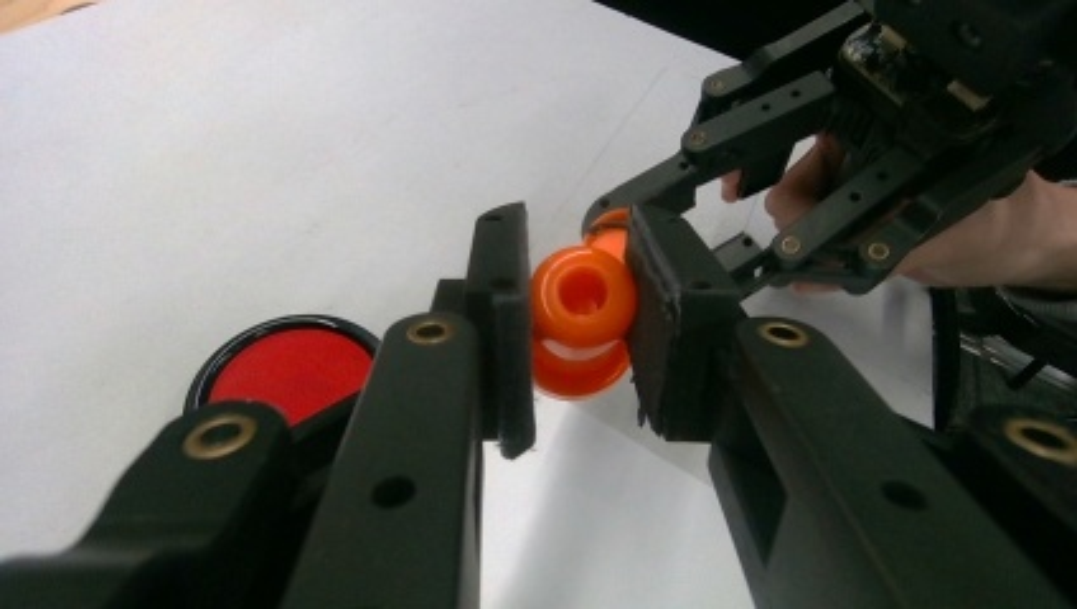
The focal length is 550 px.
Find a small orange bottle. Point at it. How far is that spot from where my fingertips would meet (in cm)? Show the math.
Where the fingertips would meet: at (562, 280), depth ≈ 10.8 cm
Small orange bottle: at (580, 282), depth ≈ 10.4 cm
Ahead = object depth − fingertip depth = 10.4 − 10.8 = -0.4 cm
Right of the fingertips ≈ 0.3 cm
Down from the fingertips ≈ 0.1 cm
Distance = √(ahead² + right² + down²) = √((-0.4)² + 0.3² + 0.1²) = 0.5 cm
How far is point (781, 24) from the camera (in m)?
0.501
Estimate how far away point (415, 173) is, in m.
0.281
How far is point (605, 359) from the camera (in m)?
0.107
